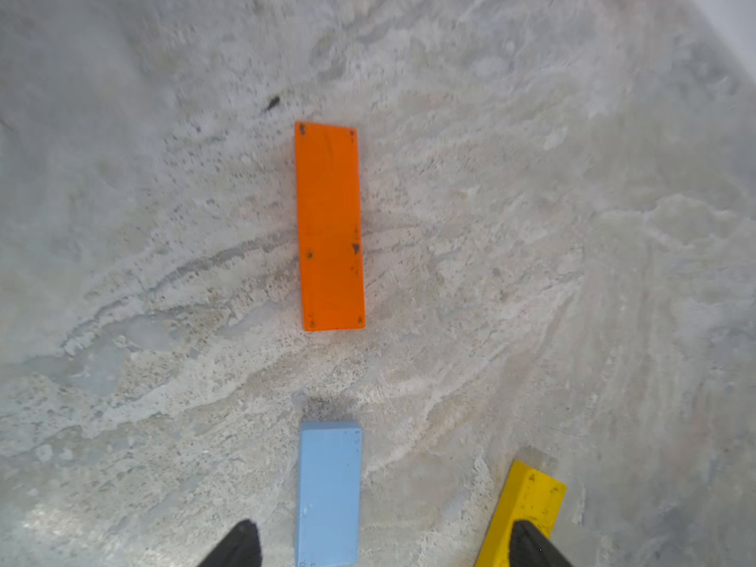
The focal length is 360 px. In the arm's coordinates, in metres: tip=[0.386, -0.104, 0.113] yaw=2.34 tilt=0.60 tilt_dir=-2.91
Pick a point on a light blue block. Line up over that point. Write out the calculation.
Light blue block: at (330, 495)
Spot straight below the gripper: (332, 452)
Gap right in the image ≈ -0.001 m
Gap up in the image ≈ -0.018 m
Image right, in the arm's axes = (cos(yaw), sin(yaw)) = (cos(2.34), sin(2.34)) = (-0.696, 0.718)
Image up, in the arm's axes = (-sin(yaw), cos(yaw)) = (-0.718, -0.696)
Move = gap right × image right + gap up × image up = -0.001 × (-0.696, 0.718) + (-0.018) × (-0.718, -0.696) = (0.014, 0.012) m
Target = tip + move = (0.386, -0.104) + (0.014, 0.012) = (0.400, -0.092) m
Length of the move = √(0.014² + 0.012²) = 0.018 m
Already lined up (within 0.02 m)? 0.018 < 0.02, so yes
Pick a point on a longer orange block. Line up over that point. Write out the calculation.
Longer orange block: at (330, 226)
Spot straight below the gripper: (332, 452)
Gap right in the image ≈ -0.002 m
Gap up in the image ≈ 0.097 m
Image right, in the arm's axes = (cos(yaw), sin(yaw)) = (cos(2.34), sin(2.34)) = (-0.696, 0.718)
Image up, in the arm's axes = (-sin(yaw), cos(yaw)) = (-0.718, -0.696)
Move = gap right × image right + gap up × image up = -0.002 × (-0.696, 0.718) + 0.097 × (-0.718, -0.696) = (-0.068, -0.069) m
Target = tip + move = (0.386, -0.104) + (-0.068, -0.069) = (0.318, -0.173) m
Length of the move = √((-0.068)² + (-0.069)²) = 0.097 m
Already lined up (within 0.02 m)? 0.097 ≥ 0.02, so no
